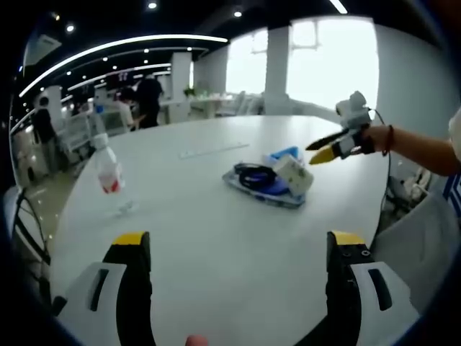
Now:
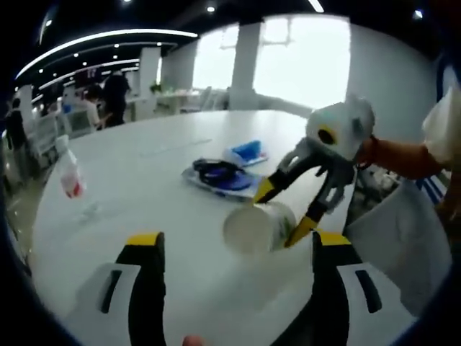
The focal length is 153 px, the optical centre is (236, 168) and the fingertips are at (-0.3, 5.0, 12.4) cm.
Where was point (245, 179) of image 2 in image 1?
[284, 184]
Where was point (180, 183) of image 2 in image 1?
[221, 186]
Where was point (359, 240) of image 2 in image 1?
[385, 251]
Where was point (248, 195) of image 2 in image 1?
[287, 200]
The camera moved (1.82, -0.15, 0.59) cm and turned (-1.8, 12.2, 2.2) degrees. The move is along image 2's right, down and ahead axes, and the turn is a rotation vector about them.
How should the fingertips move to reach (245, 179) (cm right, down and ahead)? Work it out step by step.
Same point in image 1: (284, 184)
Lens distortion: small
With the camera's turn undone = (284, 184) rotated by (1.8, -12.2, -2.2) degrees = (250, 177)
Shift in x = 250 - 245 = 5 px, too small to triangulate
Depth by eye ≈ 38.6 cm
Right of the camera = (x - centre x) · depth / focal length = (245 - 236) · 38.6 / 153 = 2.3 cm
Down from the camera = (y - centre y) · depth / focal length = (179 - 168) · 38.6 / 153 = 2.8 cm
From the fingertips = (right, down, depth) - fingertips = (2.3, 2.8, 38.6) - (-0.3, 5.0, 12.4) = (2.6, -2.2, 26.2) cm
Between the fingers? no
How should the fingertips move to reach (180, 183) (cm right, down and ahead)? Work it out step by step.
Same point in image 1: (221, 186)
Lens distortion: small
With the camera's turn undone = (221, 186) rotated by (1.8, -12.2, -2.2) degrees = (188, 183)
Shift in x = 188 - 180 = 8 px, too small to triangulate
Depth by eye ≈ 35.6 cm
Right of the camera ≈ -13.8 cm
Down from the camera ≈ 3.6 cm
From the fingertips = (right, down, depth) - fingertips = (-13.8, 3.6, 35.6) - (-0.3, 5.0, 12.4) = (-13.5, -1.4, 23.2) cm
Between the fingers? no
